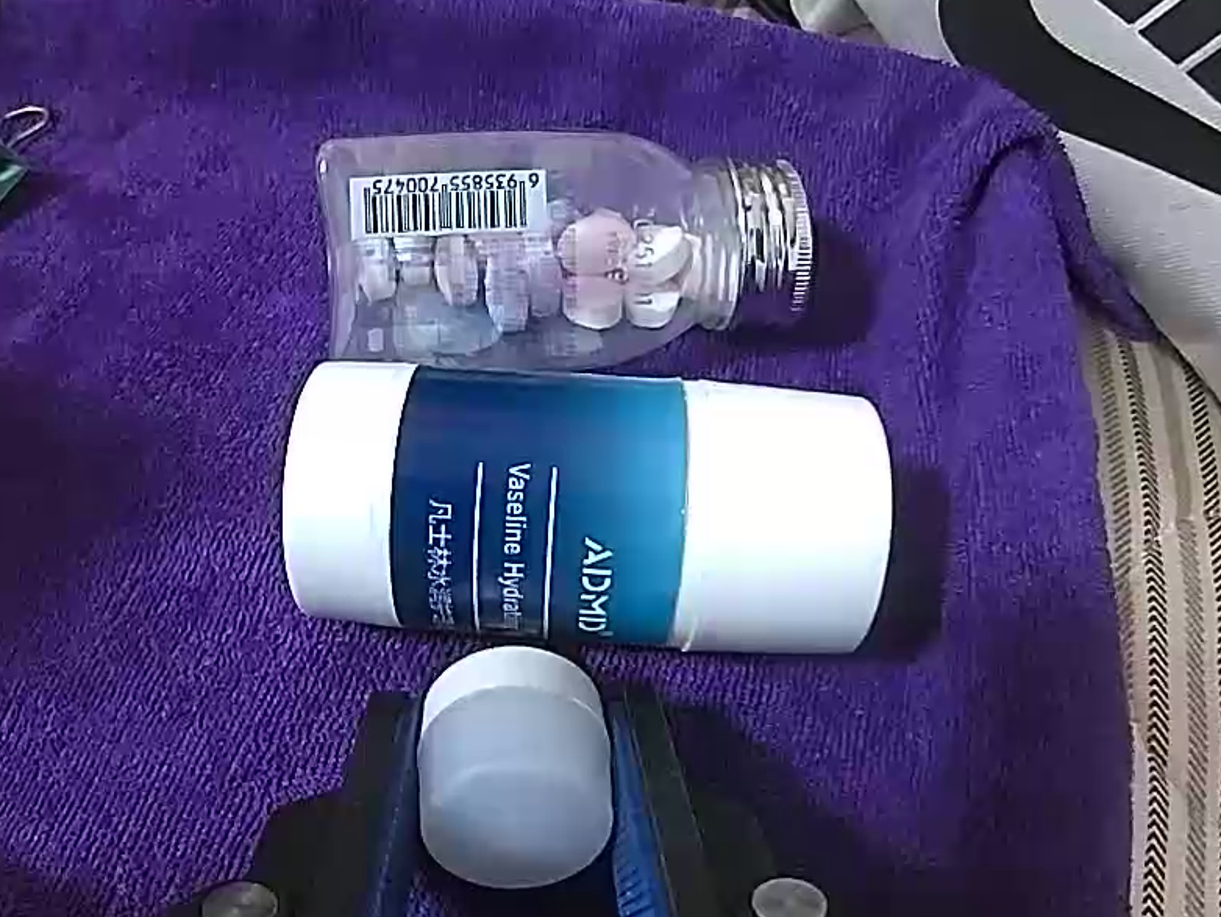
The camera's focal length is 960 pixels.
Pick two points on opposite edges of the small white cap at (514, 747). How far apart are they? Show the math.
True size ≈ 2.9 cm
Opposite edges: (512, 645), (517, 889)
Size in pixels = √((517 - 512)² + (889 - 645)²) = 244 px
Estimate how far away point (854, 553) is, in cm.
10.7
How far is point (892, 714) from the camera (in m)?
0.123
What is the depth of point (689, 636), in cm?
11.4
